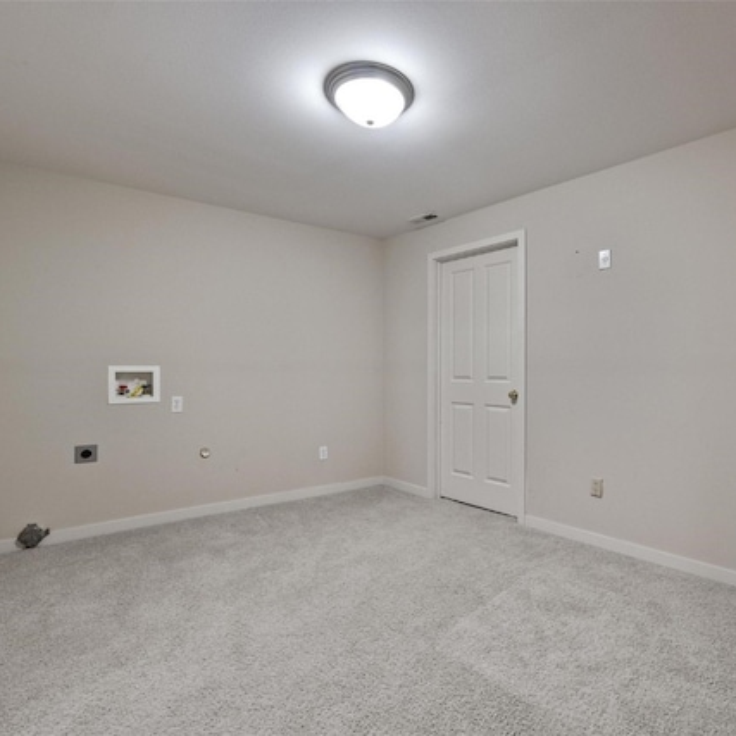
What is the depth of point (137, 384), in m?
3.547
